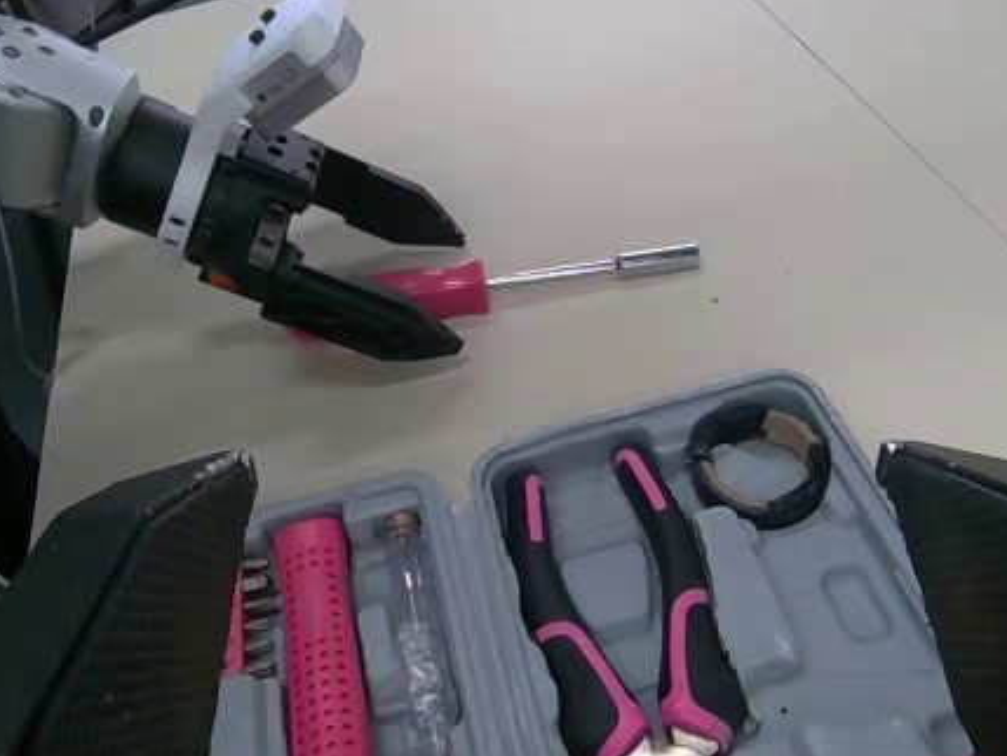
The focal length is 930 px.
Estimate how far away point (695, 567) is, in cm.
27.0
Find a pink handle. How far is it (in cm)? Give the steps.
Position in the image: (325, 675)
Opposite edges: (290, 683), (363, 677)
Size in the image = √((363 - 290)² + (683 - 677)²) = 73 px
Physical size ≈ 2.1 cm
Depth = focal length · physical size / size in the image = 930 · 2.1 / 73 = 26.8 cm
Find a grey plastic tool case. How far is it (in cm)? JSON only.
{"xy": [815, 597], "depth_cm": 26.7}
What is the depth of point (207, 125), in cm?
31.8
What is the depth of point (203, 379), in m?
0.39
